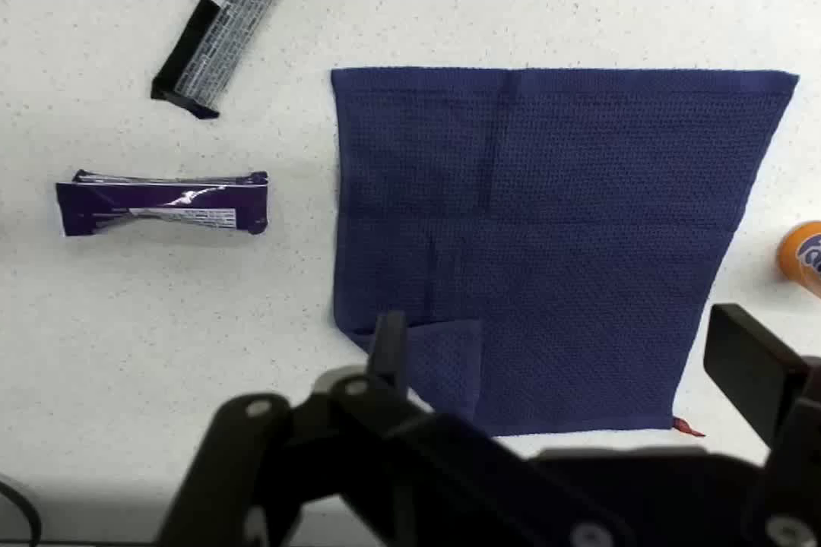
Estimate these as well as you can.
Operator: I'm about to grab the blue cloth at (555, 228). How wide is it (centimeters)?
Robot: about 33.5 cm
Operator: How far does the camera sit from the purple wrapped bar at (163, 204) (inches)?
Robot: about 15.7 in
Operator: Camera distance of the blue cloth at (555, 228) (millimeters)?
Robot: about 460 mm
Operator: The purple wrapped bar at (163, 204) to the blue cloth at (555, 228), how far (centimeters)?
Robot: about 29.9 cm
